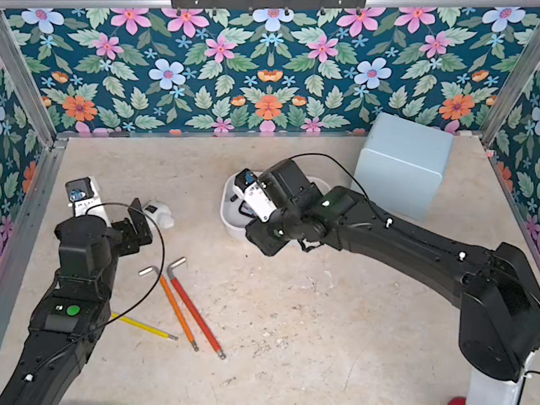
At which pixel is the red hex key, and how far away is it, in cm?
(171, 269), 97.7 cm
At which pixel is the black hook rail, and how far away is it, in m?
(214, 2), 0.940 m
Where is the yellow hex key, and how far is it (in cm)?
(146, 328), 89.8 cm
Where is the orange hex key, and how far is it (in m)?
(176, 305), 0.927 m
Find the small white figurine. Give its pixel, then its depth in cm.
(163, 217), 101.8 cm
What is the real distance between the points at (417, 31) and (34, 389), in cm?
99.2
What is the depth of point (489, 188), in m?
1.130
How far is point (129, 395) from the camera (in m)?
0.825
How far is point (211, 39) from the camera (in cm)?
104.7
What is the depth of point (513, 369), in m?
0.483
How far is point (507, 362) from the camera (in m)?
0.480
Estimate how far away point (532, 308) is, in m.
0.505
